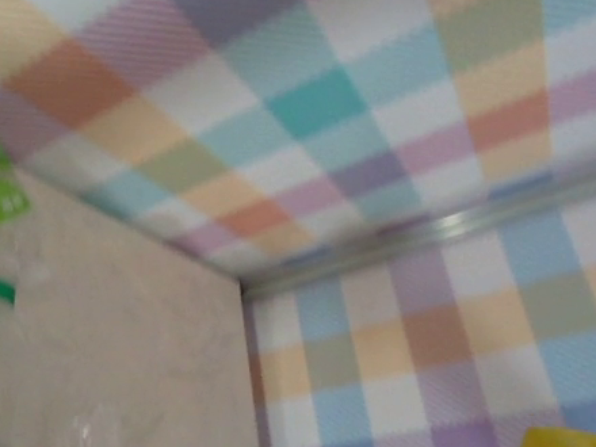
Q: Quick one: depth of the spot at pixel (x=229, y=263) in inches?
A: 35.3 in
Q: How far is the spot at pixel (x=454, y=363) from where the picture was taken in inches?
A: 32.1 in
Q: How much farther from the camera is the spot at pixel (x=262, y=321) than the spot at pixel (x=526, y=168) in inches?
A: 7.4 in
